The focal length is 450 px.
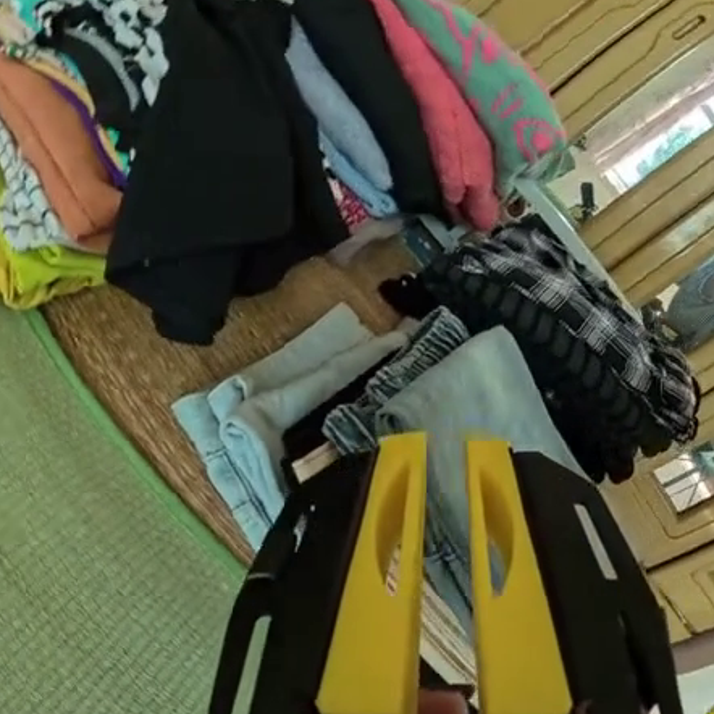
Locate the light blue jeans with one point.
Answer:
[480,401]

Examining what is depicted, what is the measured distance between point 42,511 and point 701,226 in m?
1.110

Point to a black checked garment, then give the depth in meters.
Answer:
[569, 328], 0.494 meters

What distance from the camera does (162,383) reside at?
13.62 inches

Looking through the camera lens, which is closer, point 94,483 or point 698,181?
point 94,483

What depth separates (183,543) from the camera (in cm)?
27.1

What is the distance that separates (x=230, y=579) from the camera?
27.0 cm

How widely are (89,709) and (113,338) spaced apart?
0.262 m

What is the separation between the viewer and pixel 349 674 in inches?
2.34

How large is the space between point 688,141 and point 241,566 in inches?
40.67

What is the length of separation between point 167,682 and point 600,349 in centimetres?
52.5

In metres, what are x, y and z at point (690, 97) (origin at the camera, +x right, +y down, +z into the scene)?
(0.608, -0.559, 0.674)

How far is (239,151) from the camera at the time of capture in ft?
0.950

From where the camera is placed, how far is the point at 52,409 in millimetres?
279

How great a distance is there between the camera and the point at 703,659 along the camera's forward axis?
38.67 inches

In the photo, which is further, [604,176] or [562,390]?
[604,176]

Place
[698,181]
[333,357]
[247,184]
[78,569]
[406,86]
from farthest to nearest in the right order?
1. [698,181]
2. [406,86]
3. [333,357]
4. [247,184]
5. [78,569]

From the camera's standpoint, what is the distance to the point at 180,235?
26.9 centimetres

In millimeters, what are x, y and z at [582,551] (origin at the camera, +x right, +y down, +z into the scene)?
(43, 37, 75)
